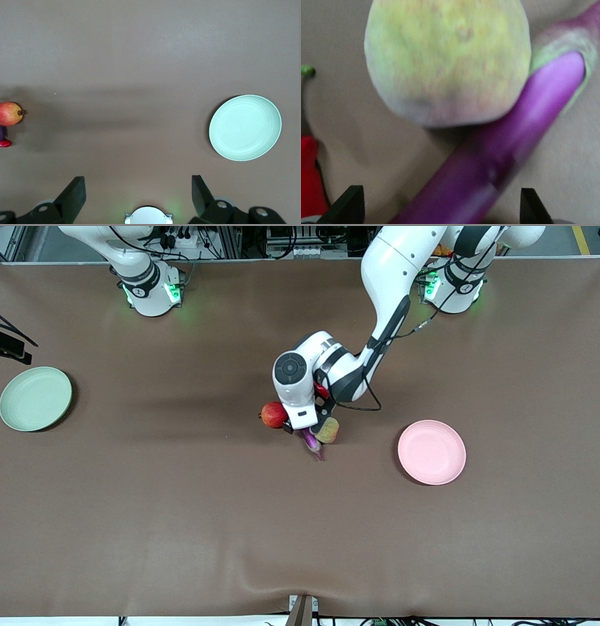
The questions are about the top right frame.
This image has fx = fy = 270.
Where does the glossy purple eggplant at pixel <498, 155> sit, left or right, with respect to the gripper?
right
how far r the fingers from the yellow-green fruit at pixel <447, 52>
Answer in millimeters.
106
